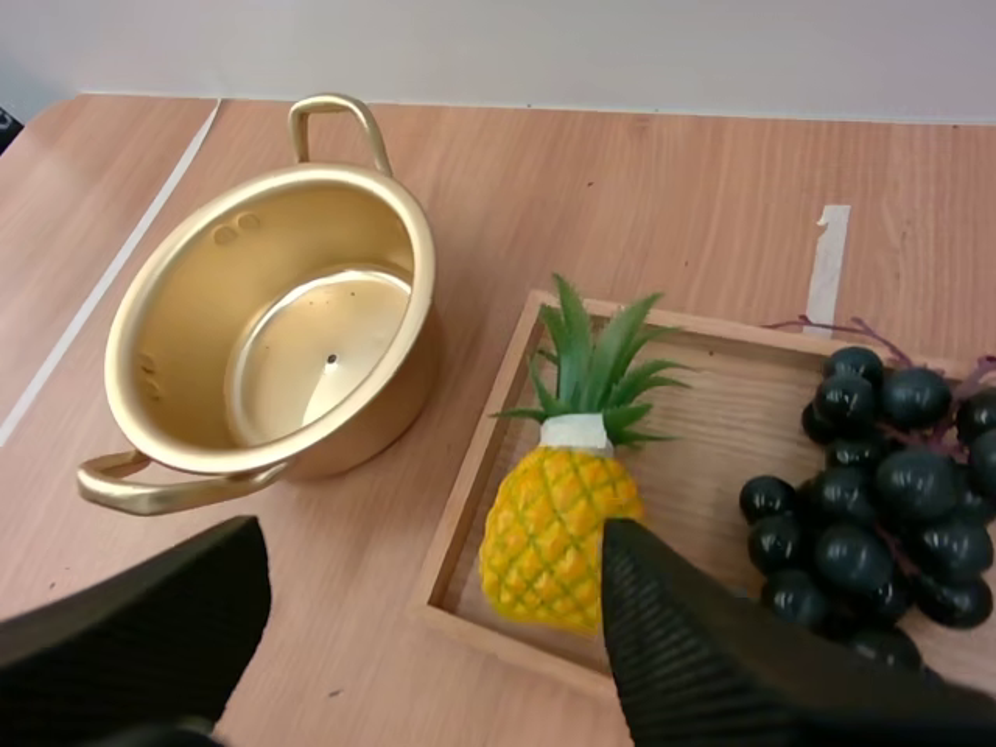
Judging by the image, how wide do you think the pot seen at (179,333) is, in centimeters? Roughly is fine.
17

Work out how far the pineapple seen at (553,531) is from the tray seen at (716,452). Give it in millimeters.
93

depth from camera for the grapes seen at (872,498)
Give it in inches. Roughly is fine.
8

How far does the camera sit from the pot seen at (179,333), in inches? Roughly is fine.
12

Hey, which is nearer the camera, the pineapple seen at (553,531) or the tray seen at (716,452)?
pineapple

